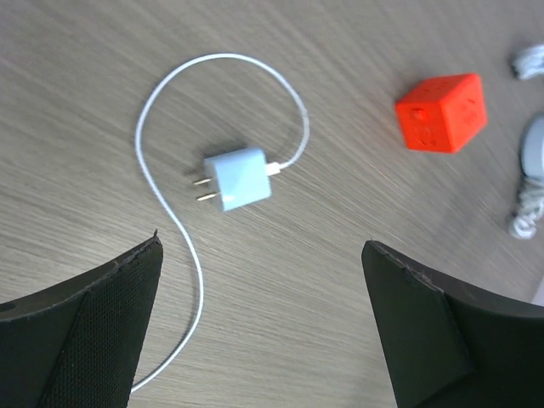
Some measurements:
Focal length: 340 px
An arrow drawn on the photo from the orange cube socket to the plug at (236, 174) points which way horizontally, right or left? Left
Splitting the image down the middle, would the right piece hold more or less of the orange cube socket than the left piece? More
